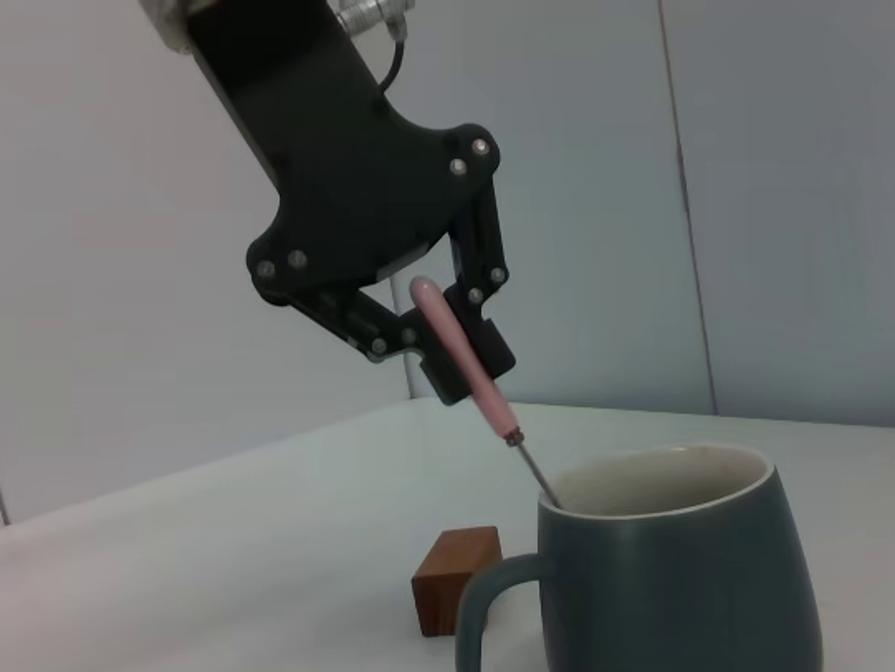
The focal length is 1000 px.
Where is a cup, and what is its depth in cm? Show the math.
Location: (669, 566)
Edge pixels: (457, 636), (812, 595)
Size in the image = √((812 - 457)² + (636 - 595)²) = 357 px
Real size ≈ 12.1 cm
Distance from the camera = focal length × real size / size in the image = 1000 × 12.1 / 357 = 33.9 cm
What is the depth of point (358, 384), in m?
1.06
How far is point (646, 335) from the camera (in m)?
0.83
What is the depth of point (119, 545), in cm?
73.3
